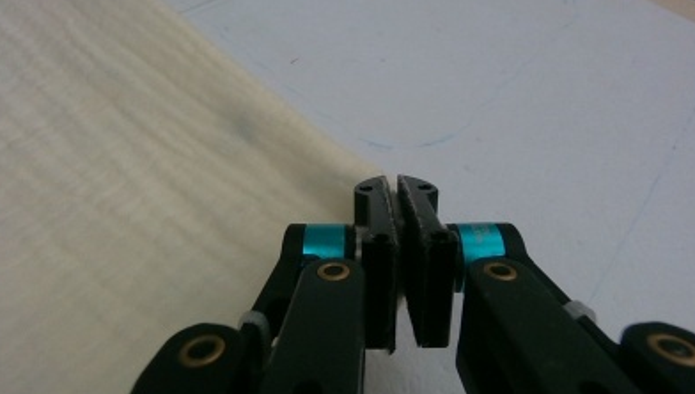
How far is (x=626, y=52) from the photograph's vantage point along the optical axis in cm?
19.3

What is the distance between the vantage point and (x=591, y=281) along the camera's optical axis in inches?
5.00

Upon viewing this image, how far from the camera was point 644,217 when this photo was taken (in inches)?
5.58

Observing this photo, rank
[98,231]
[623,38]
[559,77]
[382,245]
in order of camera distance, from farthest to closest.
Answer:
1. [623,38]
2. [559,77]
3. [98,231]
4. [382,245]

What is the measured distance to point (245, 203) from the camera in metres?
0.13

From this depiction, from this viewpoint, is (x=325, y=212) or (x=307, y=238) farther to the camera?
(x=325, y=212)

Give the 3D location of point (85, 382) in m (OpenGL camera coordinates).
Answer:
(-0.069, -0.049, -0.102)

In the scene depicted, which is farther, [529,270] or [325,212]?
[325,212]

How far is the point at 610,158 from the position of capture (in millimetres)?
155

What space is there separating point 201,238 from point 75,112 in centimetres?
7.6

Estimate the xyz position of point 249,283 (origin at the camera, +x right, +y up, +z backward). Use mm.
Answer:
(-30, -26, -119)

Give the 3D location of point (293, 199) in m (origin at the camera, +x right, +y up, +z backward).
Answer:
(-0.019, -0.001, -0.135)

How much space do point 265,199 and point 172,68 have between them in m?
0.08

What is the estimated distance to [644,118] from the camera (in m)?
0.17

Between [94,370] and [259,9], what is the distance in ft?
0.54

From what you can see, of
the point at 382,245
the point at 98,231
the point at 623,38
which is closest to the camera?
the point at 382,245

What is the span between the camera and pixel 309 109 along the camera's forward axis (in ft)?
0.52

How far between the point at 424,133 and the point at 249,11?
10.7 centimetres

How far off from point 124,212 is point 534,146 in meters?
0.15

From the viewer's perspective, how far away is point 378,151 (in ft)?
0.49

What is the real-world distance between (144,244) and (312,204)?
0.180 feet

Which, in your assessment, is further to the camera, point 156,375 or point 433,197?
point 433,197

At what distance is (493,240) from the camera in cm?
7.9
